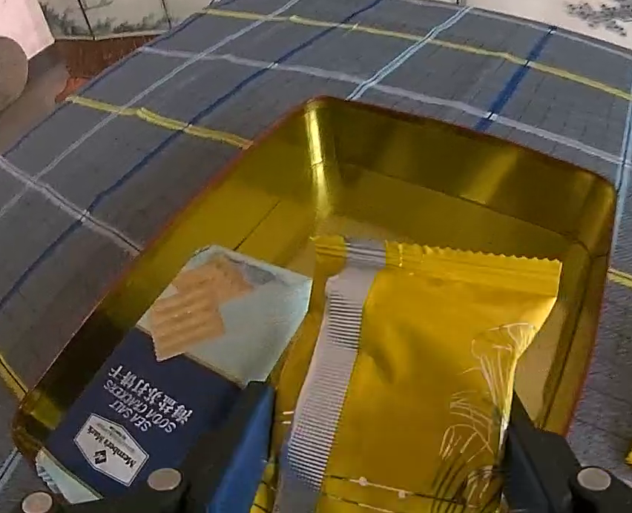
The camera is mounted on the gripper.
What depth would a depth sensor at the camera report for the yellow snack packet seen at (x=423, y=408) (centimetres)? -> 9.8 cm.
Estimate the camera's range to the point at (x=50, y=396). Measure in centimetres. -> 15.9 cm.
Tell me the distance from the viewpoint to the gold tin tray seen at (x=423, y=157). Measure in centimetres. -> 24.2 cm.
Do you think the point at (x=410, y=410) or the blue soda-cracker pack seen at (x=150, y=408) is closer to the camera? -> The point at (x=410, y=410).
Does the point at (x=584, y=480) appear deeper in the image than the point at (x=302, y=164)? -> Nope.
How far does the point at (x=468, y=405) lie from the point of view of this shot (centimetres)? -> 9.4 cm.
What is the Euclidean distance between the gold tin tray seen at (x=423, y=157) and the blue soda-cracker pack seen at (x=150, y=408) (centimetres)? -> 18.6 cm.
